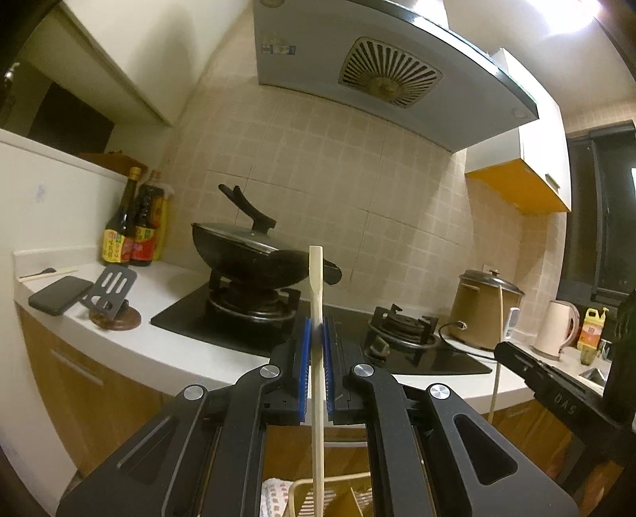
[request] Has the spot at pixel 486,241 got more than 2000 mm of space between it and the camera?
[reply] No.
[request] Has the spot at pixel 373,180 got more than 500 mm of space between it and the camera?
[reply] Yes.
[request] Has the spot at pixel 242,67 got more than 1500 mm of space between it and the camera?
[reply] No.
